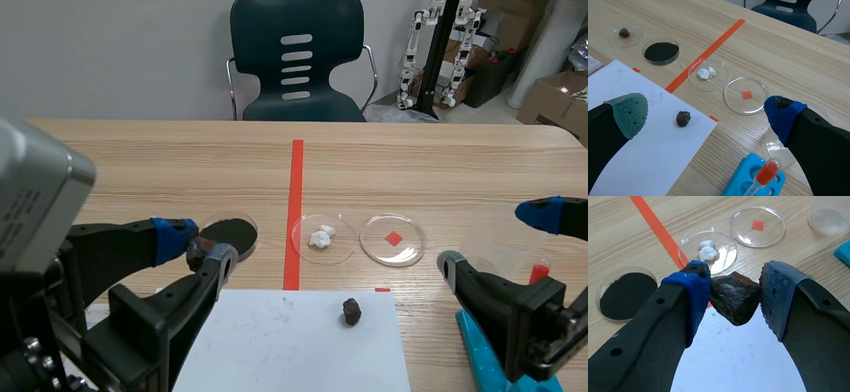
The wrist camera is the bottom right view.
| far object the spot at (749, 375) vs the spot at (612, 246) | The spot at (612, 246). |
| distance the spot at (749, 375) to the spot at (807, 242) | 23.2 cm. |
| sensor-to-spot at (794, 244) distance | 42.1 cm. |
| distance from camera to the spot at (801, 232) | 43.3 cm. |
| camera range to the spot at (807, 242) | 42.2 cm. |
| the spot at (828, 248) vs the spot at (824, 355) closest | The spot at (824, 355). |
